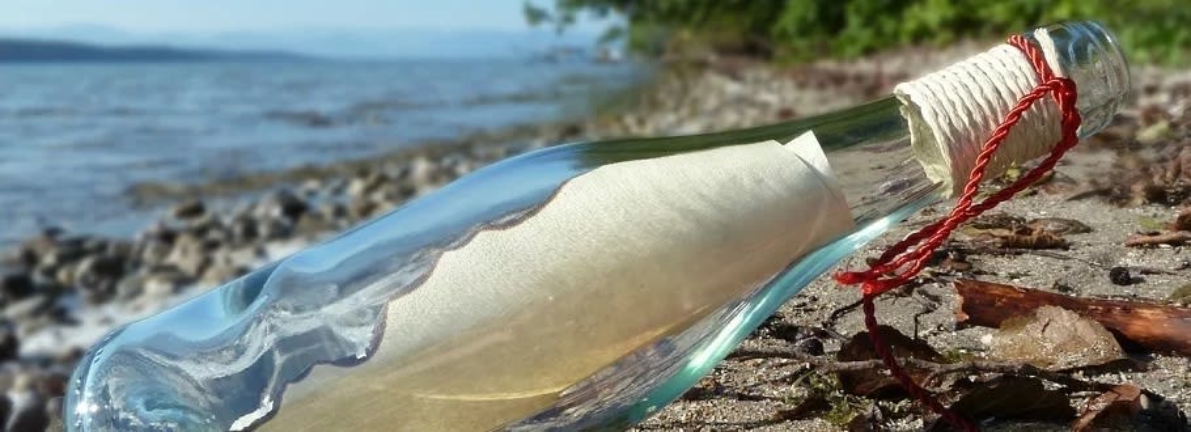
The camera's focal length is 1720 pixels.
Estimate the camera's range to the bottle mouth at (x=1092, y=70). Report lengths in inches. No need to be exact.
approx. 18 inches

